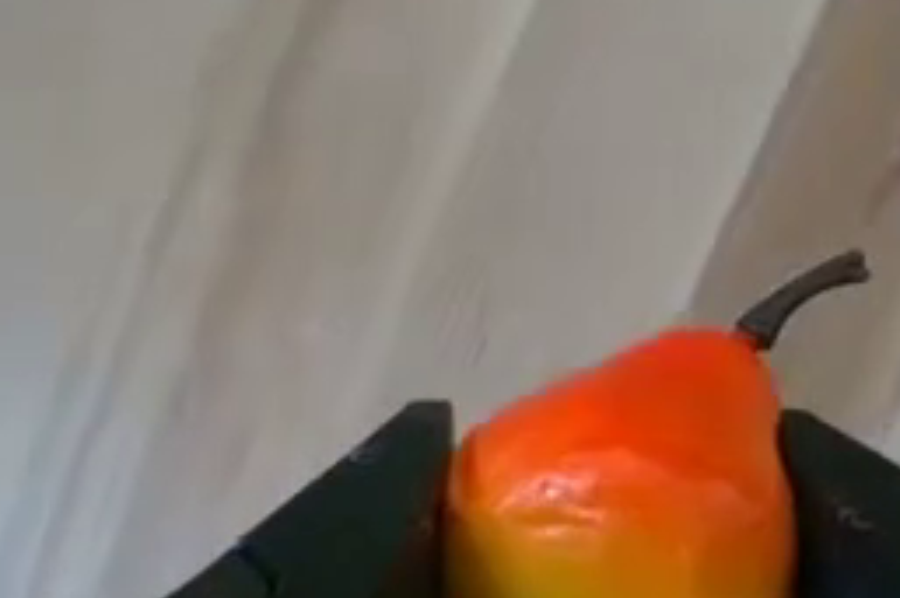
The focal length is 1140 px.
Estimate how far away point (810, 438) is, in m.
0.097
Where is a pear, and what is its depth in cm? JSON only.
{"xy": [621, 529], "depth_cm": 8.4}
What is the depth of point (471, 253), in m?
0.179
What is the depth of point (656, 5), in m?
0.178
